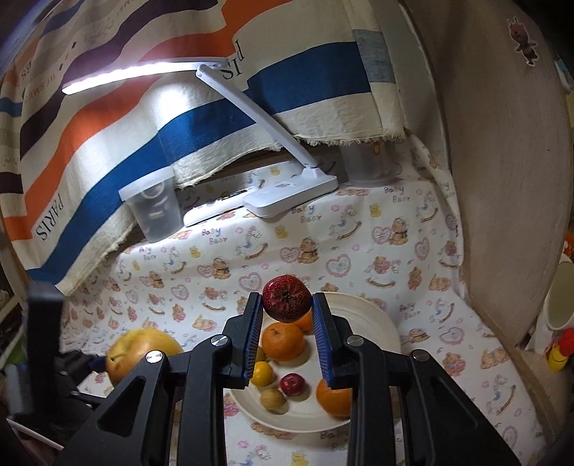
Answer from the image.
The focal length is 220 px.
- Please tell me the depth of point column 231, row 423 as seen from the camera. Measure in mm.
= 168
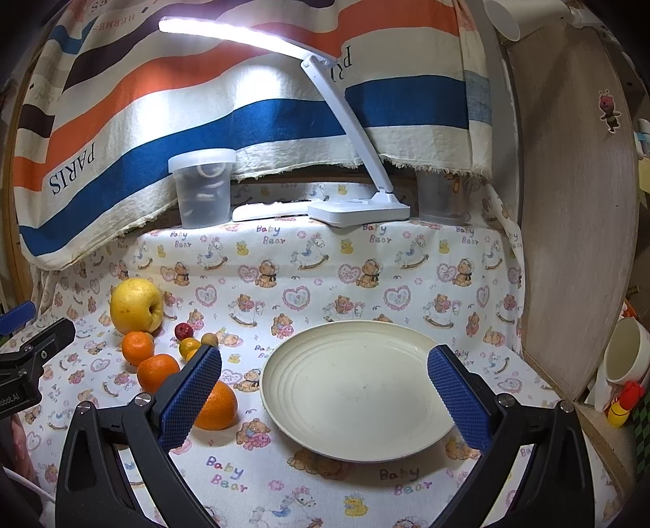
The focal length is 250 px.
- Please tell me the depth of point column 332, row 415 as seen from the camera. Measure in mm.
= 194
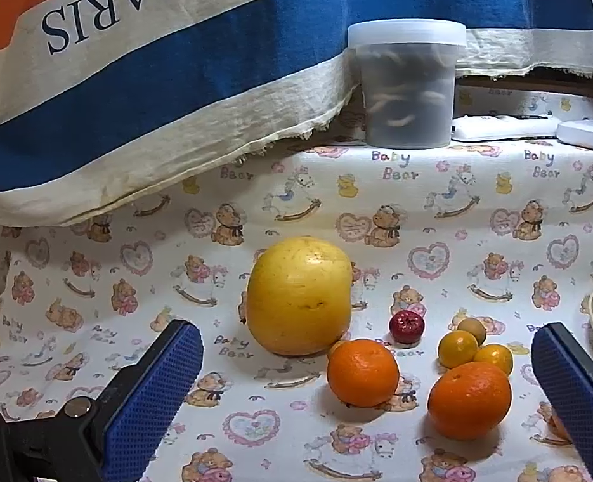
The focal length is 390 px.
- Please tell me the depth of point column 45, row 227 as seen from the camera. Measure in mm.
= 346
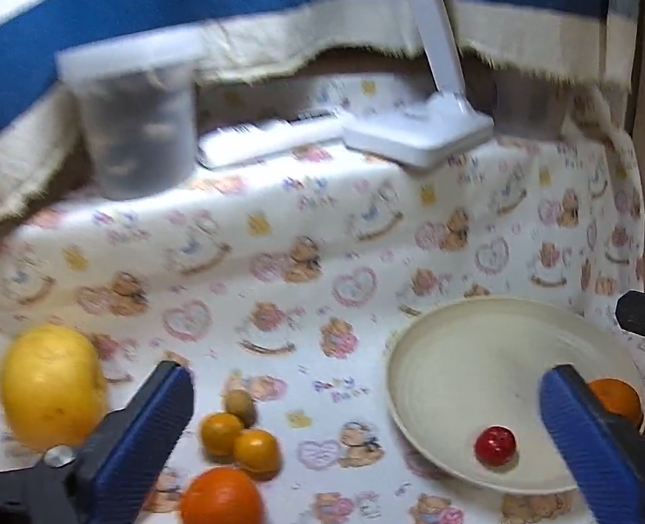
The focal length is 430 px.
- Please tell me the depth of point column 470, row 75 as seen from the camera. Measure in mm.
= 370
